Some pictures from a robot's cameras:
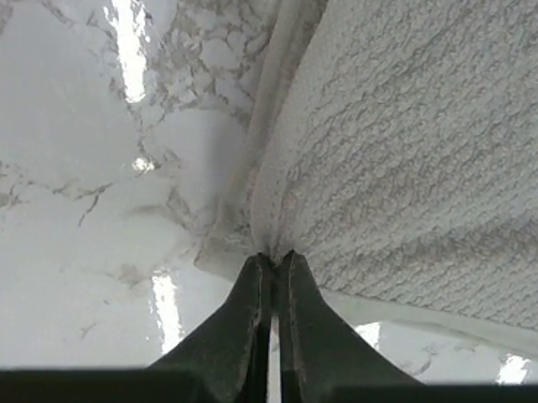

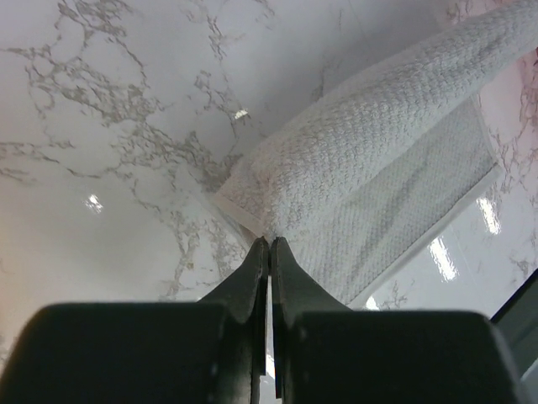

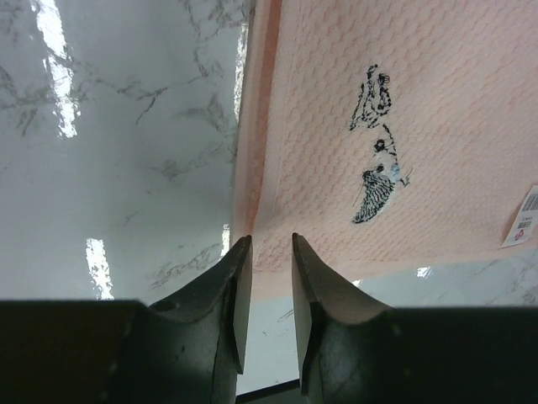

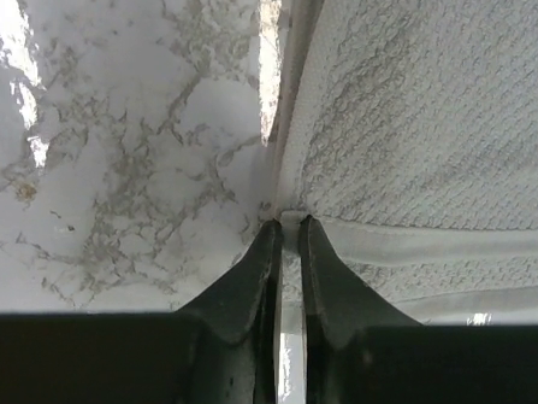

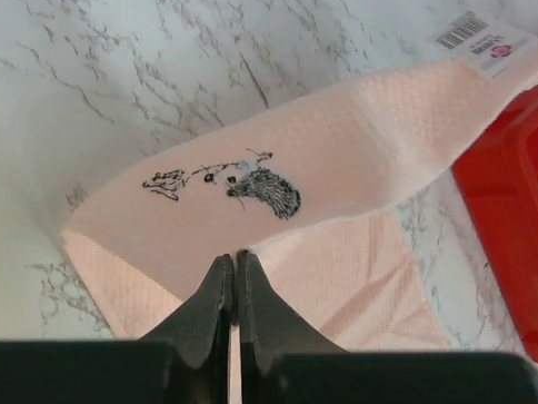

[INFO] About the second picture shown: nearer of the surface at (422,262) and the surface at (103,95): the surface at (103,95)
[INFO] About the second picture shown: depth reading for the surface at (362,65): 0.244 m
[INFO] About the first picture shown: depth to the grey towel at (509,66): 0.137 m
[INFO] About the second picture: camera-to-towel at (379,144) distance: 0.167 m
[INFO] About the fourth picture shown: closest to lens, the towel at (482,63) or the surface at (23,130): the surface at (23,130)
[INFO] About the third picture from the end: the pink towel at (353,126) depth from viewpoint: 0.143 m
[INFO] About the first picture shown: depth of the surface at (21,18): 0.130 m
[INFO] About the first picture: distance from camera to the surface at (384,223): 0.157 m
